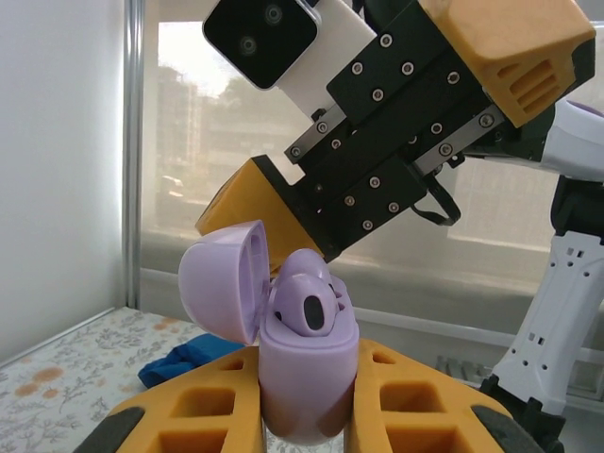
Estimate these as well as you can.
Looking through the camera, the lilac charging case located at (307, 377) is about 7 centimeters away.
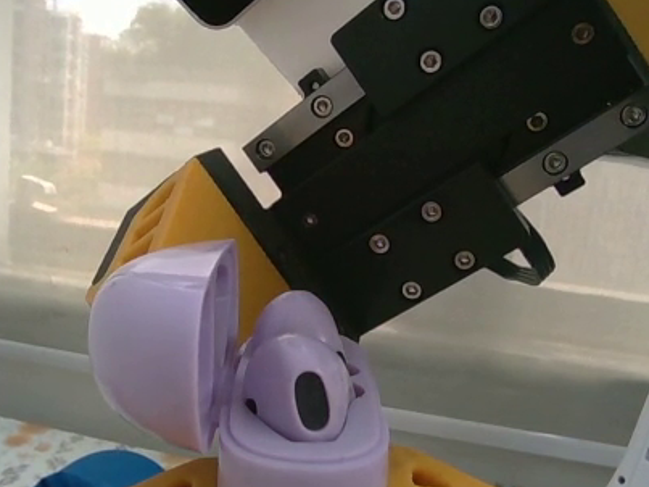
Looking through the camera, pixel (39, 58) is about 82 centimeters away.
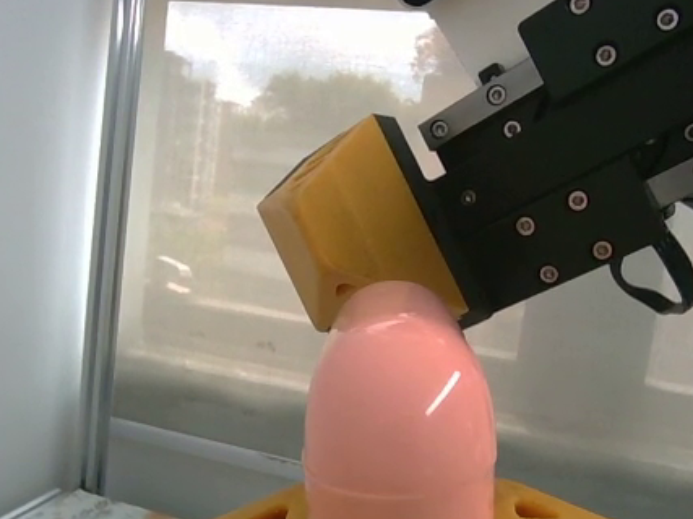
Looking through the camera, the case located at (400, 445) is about 6 centimeters away.
